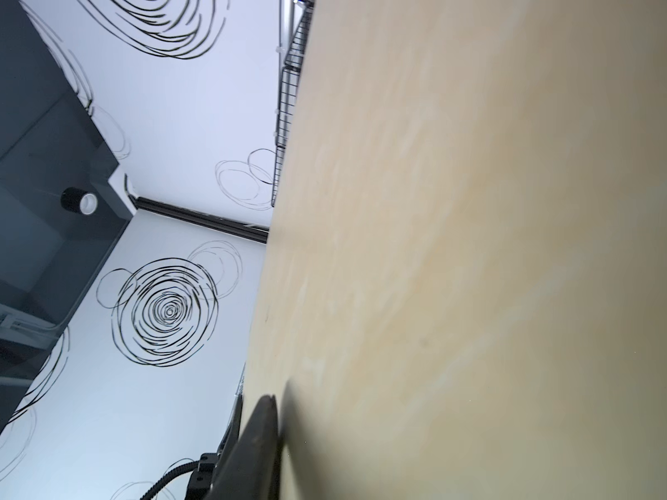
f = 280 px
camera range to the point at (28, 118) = 2.02 metres
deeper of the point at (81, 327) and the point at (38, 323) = the point at (38, 323)
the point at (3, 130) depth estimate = 1.87 metres
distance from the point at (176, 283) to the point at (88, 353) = 0.29 metres
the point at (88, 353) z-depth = 0.72 metres
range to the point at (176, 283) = 0.85 metres
